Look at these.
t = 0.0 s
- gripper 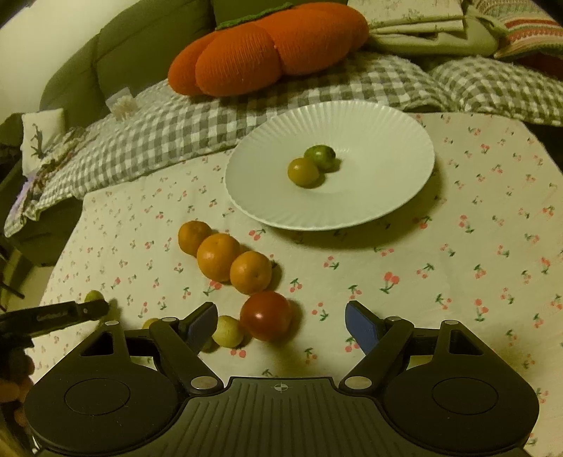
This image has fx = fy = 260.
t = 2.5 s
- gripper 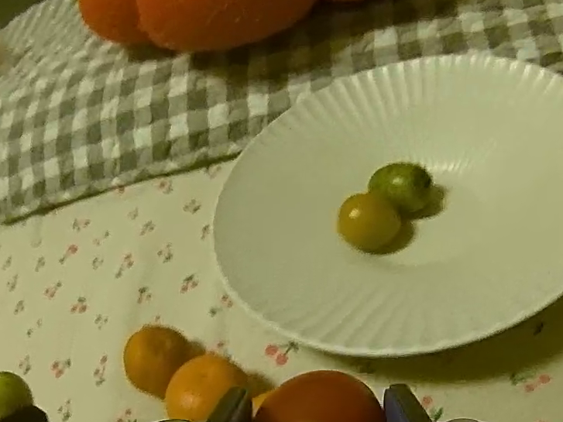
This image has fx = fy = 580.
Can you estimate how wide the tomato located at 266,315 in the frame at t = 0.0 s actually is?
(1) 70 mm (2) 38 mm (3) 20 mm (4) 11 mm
2

